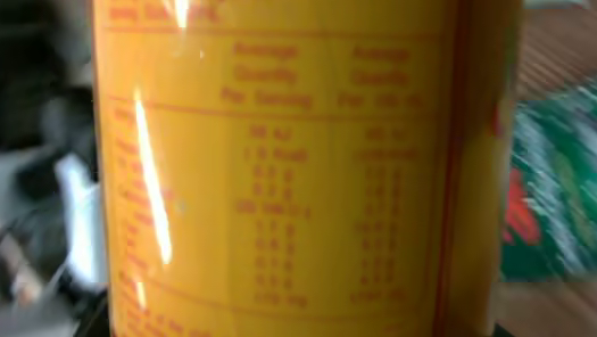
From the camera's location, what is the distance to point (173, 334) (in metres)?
0.06

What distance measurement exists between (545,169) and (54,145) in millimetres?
414

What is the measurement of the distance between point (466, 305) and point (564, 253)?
0.831 feet

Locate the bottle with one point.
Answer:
(285, 159)

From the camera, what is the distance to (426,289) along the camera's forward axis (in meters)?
0.06

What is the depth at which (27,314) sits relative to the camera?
444 millimetres

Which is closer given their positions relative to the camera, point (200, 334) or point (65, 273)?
point (200, 334)

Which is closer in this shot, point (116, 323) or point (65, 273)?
point (116, 323)

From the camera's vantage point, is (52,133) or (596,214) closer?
(596,214)

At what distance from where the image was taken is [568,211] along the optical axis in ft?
0.81

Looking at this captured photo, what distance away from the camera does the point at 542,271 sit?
0.880ft

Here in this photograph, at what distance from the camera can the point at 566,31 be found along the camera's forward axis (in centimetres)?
22.6

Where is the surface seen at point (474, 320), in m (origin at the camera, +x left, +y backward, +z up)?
(-0.030, -0.063, -0.026)

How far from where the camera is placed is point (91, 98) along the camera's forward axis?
33.5 cm

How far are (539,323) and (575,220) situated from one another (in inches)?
4.40

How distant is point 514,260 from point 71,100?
0.40 m

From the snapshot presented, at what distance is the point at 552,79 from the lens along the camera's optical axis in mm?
240

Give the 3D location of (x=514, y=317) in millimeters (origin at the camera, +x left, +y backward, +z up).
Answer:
(-187, -315, -128)
